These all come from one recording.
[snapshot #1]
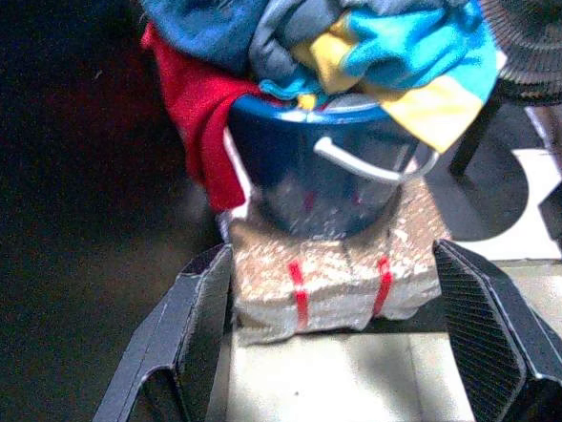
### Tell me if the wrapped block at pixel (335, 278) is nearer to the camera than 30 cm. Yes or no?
No.

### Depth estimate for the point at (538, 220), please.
83.0 cm.

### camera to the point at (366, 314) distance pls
63.4 cm.

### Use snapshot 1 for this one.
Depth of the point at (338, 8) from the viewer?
28.5 cm.

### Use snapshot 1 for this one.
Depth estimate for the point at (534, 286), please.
80.4 cm.

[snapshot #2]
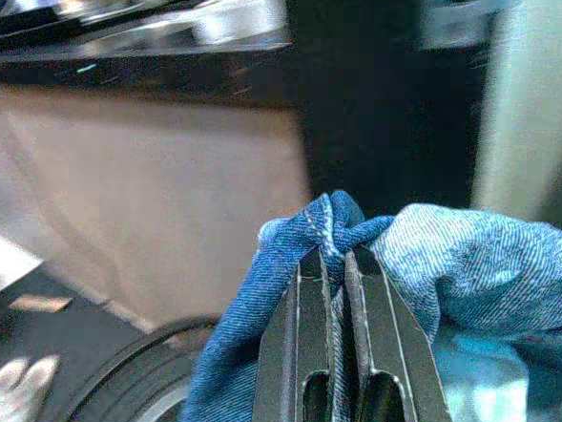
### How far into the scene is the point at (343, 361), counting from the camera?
8.2 cm.

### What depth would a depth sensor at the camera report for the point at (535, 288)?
9.0 cm.

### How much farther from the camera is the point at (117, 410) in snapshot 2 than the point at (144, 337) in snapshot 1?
27.6 cm.

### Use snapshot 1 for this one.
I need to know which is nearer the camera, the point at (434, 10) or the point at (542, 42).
The point at (434, 10).

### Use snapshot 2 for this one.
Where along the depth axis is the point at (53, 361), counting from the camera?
108.5 cm.

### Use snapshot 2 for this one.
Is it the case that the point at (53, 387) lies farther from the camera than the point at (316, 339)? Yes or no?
Yes.

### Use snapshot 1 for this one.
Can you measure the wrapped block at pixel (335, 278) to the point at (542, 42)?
43.9 cm.

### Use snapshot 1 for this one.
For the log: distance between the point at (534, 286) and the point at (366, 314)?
42.6 cm.

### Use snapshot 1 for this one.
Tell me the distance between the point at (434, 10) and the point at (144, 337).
30.9 cm.

